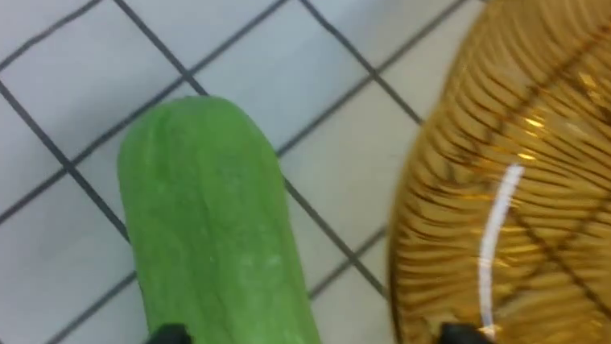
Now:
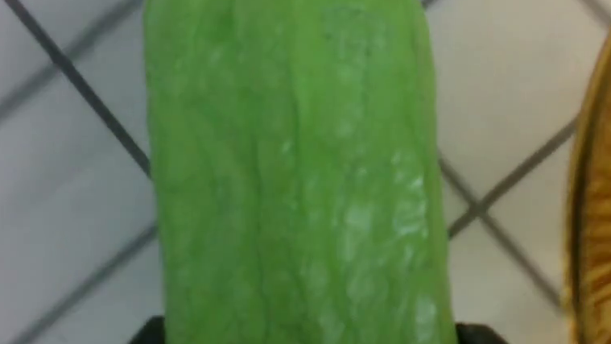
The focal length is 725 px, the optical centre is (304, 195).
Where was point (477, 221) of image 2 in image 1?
[353, 267]
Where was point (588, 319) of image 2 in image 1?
[421, 331]
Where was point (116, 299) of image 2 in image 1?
[105, 326]
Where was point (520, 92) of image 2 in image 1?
[375, 182]
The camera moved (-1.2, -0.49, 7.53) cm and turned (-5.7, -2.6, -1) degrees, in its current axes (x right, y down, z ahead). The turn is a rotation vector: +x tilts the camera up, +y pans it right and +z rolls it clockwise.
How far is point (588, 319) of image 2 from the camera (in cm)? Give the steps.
Match in image 1: (421, 331)
Lens distortion: small
Corrected for the turn = (421, 331) rotated by (5.7, 2.6, 1) degrees = (451, 261)
Disparity in x = 451 − 588 = -137 px
Pixels from centre = 451 − 304 = 147 px
Depth = (focal length × move right − pixels from centre × move ahead) ÷ disparity = (725 × (-1.2) − 147 × 7.53) ÷ (-137) = (-870 − 1106.91) ÷ (-137) = -1976.91 ÷ (-137) = 14.4 cm
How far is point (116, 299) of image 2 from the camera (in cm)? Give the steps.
Match in image 1: (105, 326)
Lens distortion: small
Corrected for the turn = (105, 326) rotated by (5.7, 2.6, 1) degrees = (141, 248)
Disparity in y = 248 − 299 = -51 px
Pixels from centre = 248 − 195 = 53 px
Depth = (focal length × move down − pixels from centre × move ahead) ÷ disparity = (725 × (-0.49) − 53 × 7.53) ÷ (-51) = (-355.25 − 399.09) ÷ (-51) = -754.34 ÷ (-51) = 14.8 cm
